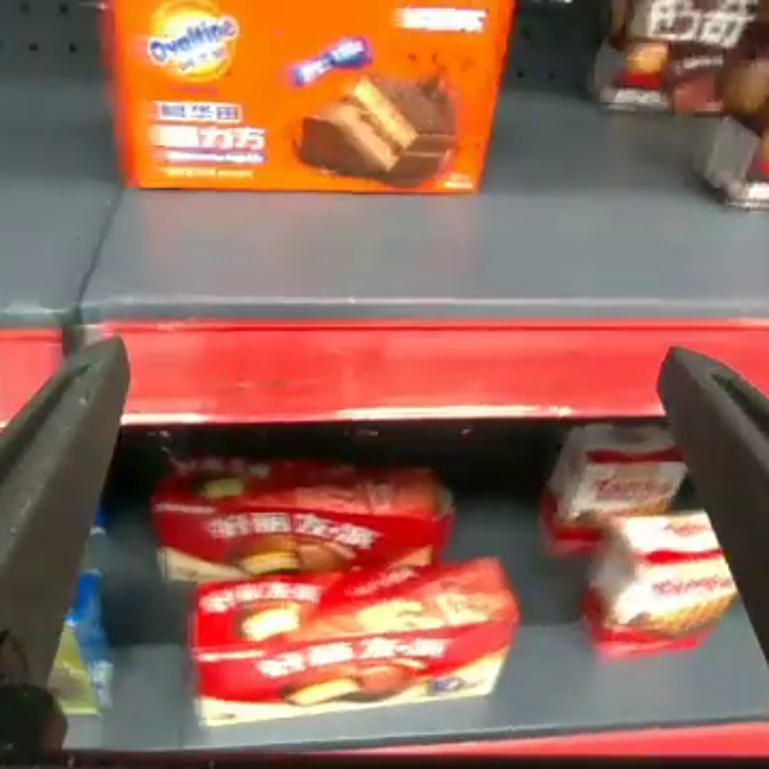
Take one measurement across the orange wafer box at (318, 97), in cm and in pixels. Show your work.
Physical size ≈ 18.2 cm
Opposite edges: (116, 97), (496, 97)
Size in pixels = 496 - 116 = 380 px
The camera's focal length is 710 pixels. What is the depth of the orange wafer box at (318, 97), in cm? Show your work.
Depth = focal length * physical size / size in pixels = 710 * 18.2 / 380 = 34.0 cm
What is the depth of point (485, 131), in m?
0.36
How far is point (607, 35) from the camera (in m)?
0.51
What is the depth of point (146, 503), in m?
0.70
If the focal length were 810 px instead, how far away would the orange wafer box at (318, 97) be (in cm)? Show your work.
Depth = focal length * physical size / size in pixels = 810 * 18.2 / 380 = 38.8 cm
